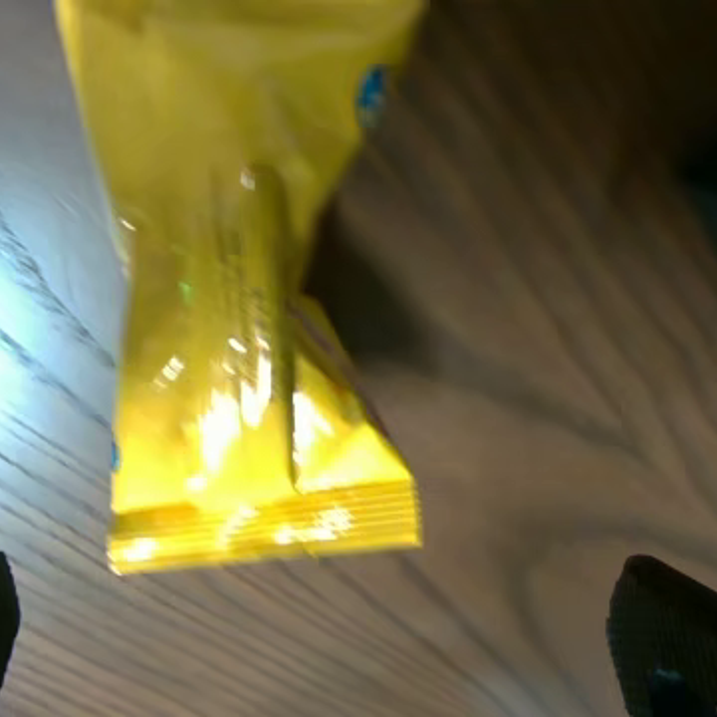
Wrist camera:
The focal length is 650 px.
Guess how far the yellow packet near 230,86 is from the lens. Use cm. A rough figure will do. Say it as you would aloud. Ten centimetres.
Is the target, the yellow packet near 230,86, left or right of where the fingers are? Left.
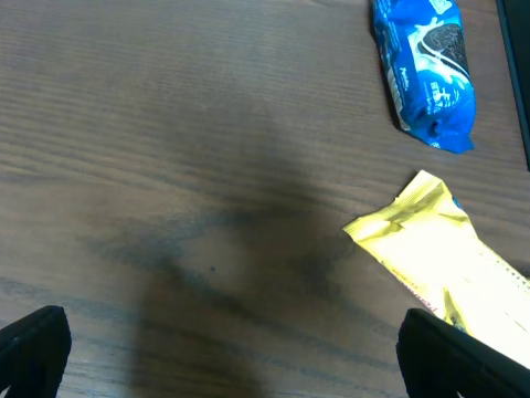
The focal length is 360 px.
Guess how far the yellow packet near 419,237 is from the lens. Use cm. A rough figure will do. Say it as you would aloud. Eighteen centimetres.
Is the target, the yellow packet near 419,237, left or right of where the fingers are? Right.
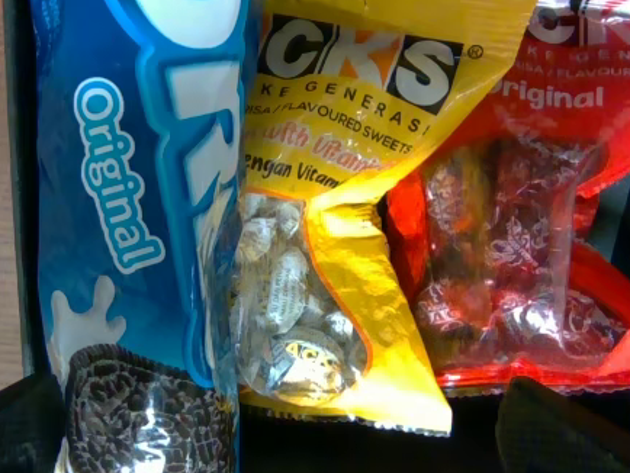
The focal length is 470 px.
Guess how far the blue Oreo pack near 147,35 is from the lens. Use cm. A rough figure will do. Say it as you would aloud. Eight centimetres.
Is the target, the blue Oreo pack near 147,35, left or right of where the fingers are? Left.
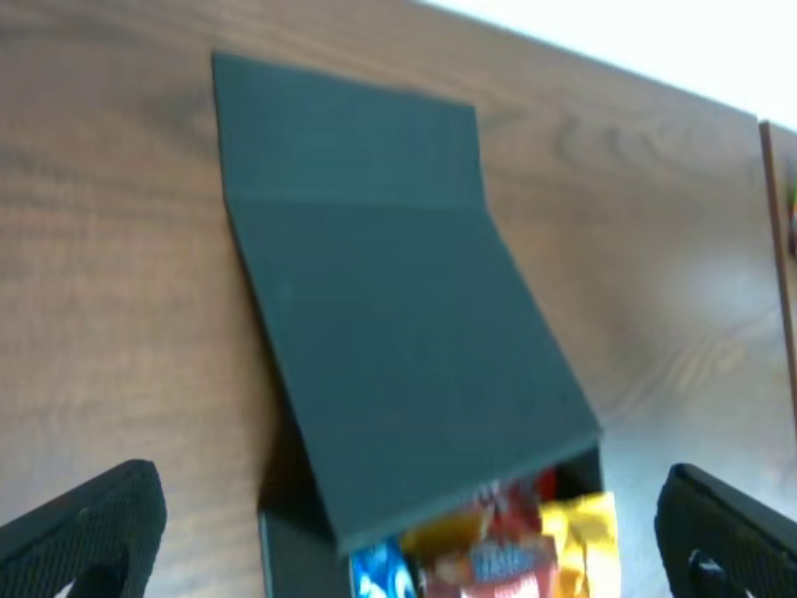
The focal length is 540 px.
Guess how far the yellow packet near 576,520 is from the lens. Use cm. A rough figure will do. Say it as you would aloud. Thirty-two centimetres.
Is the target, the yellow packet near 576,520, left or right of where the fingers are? Right.
